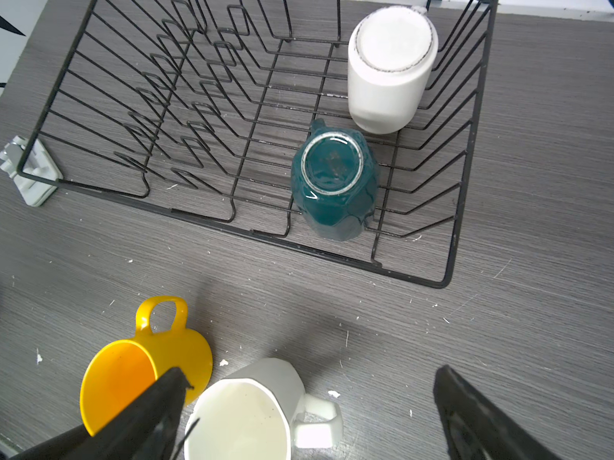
**What distance is point <557, 359> from the camera at in metres? Just the number.**
0.253

**Depth estimate for point <309, 110>, please. Answer in metres. Just the number.**
0.346

**What is the depth value of point <50, 32> in metres? Just the number.**
0.508

**Judge whether point <212, 408> lies more than 0.3 metres away from the camera.**
no

